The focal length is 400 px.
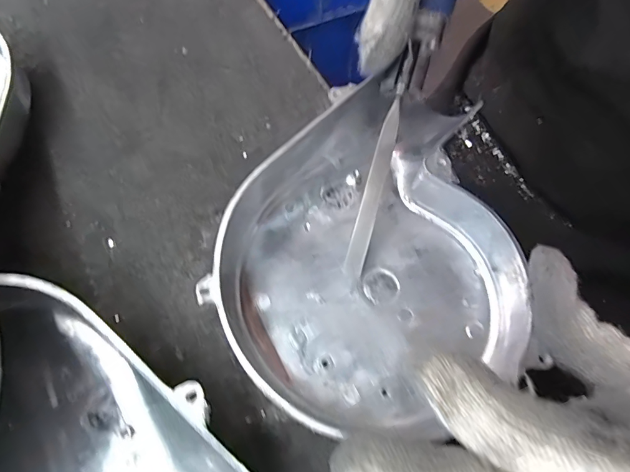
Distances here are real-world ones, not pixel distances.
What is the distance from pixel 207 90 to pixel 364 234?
0.162m

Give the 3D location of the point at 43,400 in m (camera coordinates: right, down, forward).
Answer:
(-0.129, 0.078, 0.191)

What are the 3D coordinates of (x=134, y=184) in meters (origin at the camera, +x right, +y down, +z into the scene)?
(-0.113, -0.033, 0.252)

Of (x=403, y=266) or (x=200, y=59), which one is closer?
(x=403, y=266)

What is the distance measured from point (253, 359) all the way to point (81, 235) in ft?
0.428

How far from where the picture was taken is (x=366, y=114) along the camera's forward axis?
0.244m

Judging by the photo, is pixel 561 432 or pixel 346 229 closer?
pixel 561 432

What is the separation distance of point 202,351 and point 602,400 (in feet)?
0.563

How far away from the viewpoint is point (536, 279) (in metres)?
0.174

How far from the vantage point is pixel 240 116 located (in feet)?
0.905

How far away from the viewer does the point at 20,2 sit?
0.334 meters

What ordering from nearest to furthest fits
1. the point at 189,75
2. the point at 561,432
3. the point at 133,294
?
the point at 561,432, the point at 133,294, the point at 189,75

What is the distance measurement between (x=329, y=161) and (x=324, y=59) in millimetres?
875

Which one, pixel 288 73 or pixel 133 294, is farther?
pixel 288 73

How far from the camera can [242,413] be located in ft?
0.636

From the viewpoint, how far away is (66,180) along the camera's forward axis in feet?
0.827

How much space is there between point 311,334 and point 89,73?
251 mm

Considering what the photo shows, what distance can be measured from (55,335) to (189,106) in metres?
0.167

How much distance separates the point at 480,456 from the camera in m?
0.139

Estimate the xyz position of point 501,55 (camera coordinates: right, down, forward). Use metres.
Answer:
(0.163, -0.158, 0.353)

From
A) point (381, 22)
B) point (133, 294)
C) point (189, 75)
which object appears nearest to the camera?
point (381, 22)

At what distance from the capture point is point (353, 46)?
103.4 centimetres

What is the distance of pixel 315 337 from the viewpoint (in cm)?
20.0
